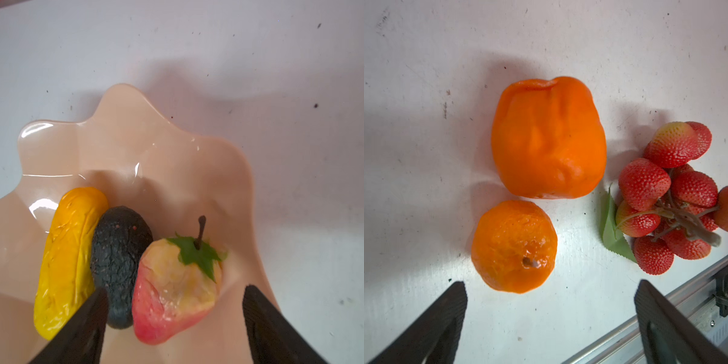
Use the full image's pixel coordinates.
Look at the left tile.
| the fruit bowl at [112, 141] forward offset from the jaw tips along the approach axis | 12cm |
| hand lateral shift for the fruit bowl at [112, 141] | 5cm to the left |
